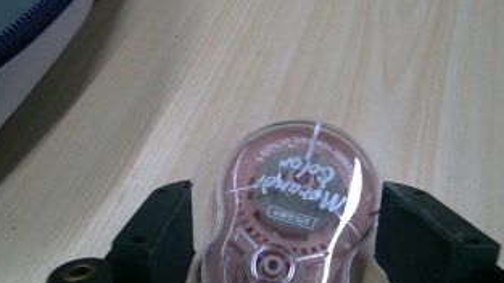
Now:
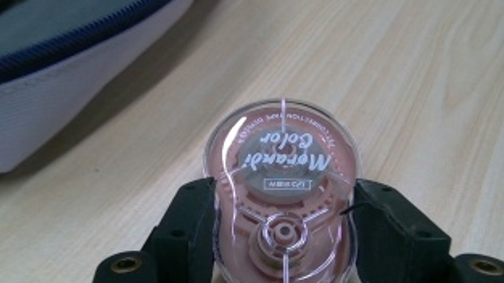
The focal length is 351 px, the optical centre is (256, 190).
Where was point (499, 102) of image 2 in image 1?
[437, 70]
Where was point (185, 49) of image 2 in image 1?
[95, 61]
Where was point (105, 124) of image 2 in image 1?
[14, 169]
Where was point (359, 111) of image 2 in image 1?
[299, 104]
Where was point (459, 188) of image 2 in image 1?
[413, 172]
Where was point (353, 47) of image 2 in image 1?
[281, 32]
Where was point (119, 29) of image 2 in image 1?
out of view
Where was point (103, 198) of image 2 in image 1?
[28, 260]
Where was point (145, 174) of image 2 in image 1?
[73, 221]
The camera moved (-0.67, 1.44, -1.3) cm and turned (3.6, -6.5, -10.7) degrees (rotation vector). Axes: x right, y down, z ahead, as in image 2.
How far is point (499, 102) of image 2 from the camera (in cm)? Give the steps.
Same point in image 1: (437, 70)
Lens distortion: small
Corrected for the turn = (437, 70) rotated by (-3.6, 6.5, 10.7) degrees = (506, 128)
Parallax in y = 128 - 102 = 26 px
Pixels from centre = 128 - 190 = -62 px
Depth = (focal length · move down - pixels from centre · move ahead) / parallax = (351 · 1.44 - (-62) · (-1.3)) / 26 = (505.44 - 80.6) / 26 = 424.84 / 26 = 16.3 cm
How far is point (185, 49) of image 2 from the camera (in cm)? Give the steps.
Same point in image 1: (95, 61)
Lens distortion: small
Corrected for the turn = (95, 61) rotated by (-3.6, 6.5, 10.7) degrees = (166, 68)
Parallax in x = 166 - 185 = -19 px
Pixels from centre = 166 - 256 = -90 px
Depth = (focal length · move right - pixels from centre · move ahead) / parallax = (351 · (-0.67) - (-90) · (-1.3)) / (-19) = (-235.17 - 117) / (-19) = -352.17 / (-19) = 18.5 cm
